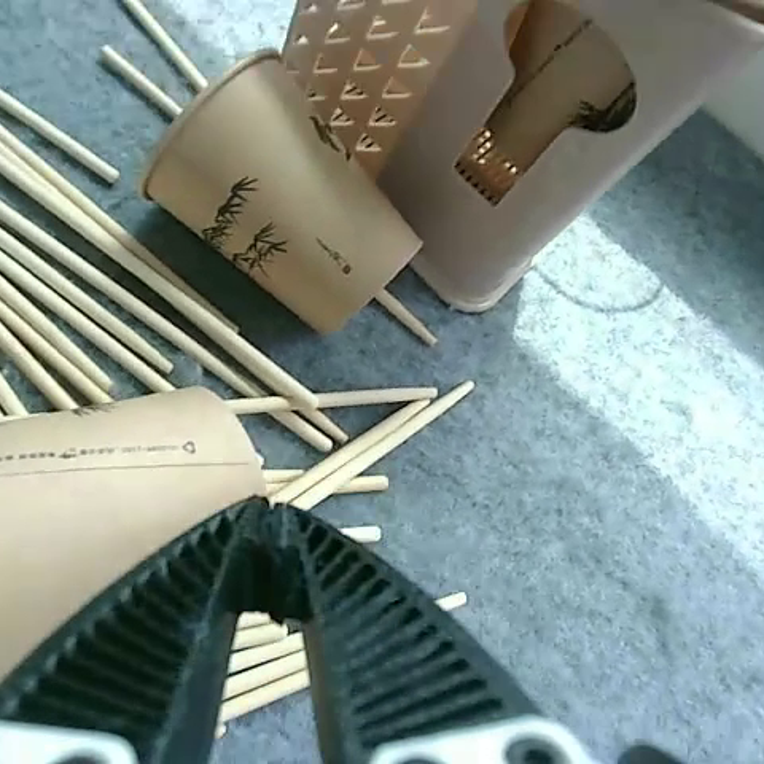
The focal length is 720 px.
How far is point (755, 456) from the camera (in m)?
0.34
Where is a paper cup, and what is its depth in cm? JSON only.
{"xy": [247, 167], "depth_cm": 23.6}
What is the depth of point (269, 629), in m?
0.23
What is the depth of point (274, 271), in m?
0.25
